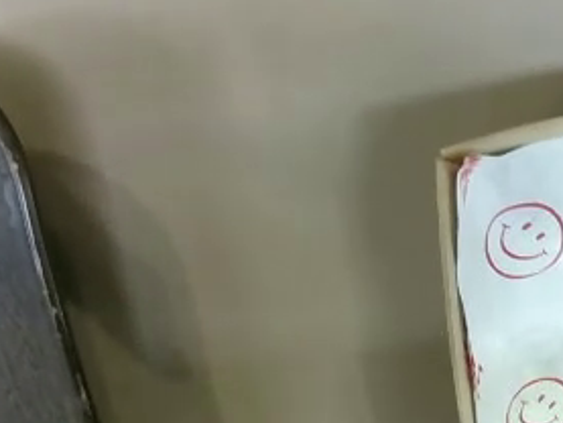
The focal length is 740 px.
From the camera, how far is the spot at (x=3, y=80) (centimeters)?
16.3 centimeters

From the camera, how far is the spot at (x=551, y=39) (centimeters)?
14.5 centimeters

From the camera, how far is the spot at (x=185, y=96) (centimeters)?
15.8 centimeters

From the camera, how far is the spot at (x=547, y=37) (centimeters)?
14.5 centimeters

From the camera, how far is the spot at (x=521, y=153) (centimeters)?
15.1 centimeters

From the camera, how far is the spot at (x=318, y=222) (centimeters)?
16.1 centimeters

